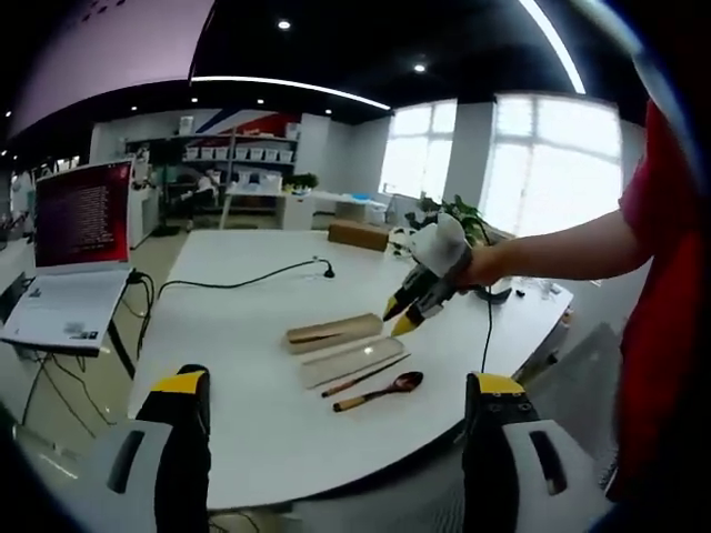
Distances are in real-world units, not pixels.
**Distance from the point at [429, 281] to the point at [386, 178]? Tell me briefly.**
About 449.1 cm apart.

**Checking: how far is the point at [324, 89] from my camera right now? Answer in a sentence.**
The camera is 333.7 cm from the point at [324, 89].

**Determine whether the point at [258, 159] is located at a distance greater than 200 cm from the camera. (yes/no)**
Yes

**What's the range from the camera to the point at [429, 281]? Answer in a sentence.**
The depth is 34.8 cm.

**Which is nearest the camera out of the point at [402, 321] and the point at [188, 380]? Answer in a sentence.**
Pretty sure it's the point at [188, 380].

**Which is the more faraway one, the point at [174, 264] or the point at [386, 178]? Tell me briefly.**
Probably the point at [386, 178].

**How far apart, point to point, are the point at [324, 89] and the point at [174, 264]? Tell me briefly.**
Around 420.9 cm.

